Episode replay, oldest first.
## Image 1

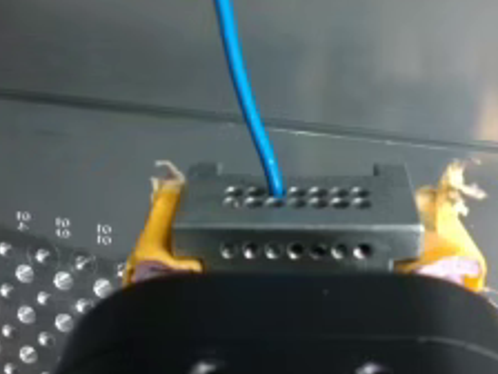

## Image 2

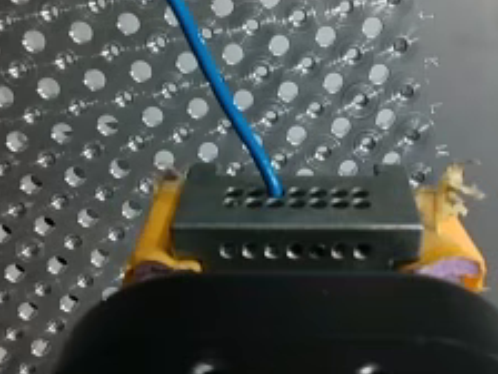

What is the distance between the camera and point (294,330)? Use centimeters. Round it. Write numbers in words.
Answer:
Eight centimetres
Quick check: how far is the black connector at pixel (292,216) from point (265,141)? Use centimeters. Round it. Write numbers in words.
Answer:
Eighteen centimetres
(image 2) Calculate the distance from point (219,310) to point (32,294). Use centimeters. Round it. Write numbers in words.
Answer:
Twenty-seven centimetres
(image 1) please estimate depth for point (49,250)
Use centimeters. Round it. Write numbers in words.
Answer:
Thirty centimetres
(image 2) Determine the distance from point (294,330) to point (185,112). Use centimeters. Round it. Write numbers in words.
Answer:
Twenty-two centimetres
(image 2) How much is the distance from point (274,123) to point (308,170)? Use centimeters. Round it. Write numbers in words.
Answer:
Three centimetres
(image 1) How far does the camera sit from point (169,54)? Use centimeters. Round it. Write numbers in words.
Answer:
Twenty-six centimetres
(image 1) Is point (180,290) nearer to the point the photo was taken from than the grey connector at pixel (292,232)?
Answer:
Yes
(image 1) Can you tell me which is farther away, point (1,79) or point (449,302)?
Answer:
Point (1,79)
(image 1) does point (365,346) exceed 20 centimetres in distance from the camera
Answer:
No
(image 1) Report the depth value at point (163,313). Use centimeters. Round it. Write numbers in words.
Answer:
Eight centimetres
